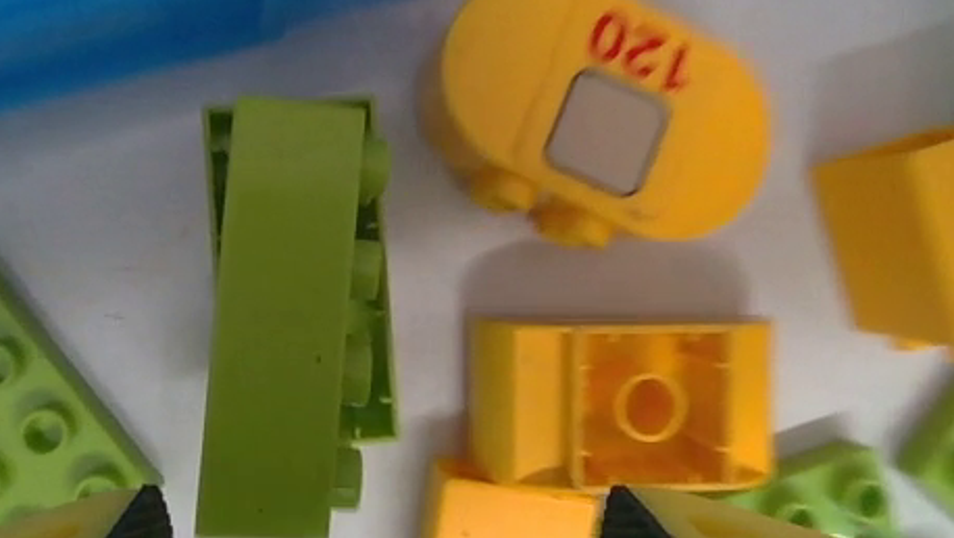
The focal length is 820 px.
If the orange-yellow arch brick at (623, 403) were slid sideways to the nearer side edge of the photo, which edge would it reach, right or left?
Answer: right
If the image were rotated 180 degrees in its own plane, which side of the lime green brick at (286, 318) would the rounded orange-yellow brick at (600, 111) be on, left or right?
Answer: left
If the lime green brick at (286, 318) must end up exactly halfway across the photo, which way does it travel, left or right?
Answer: right
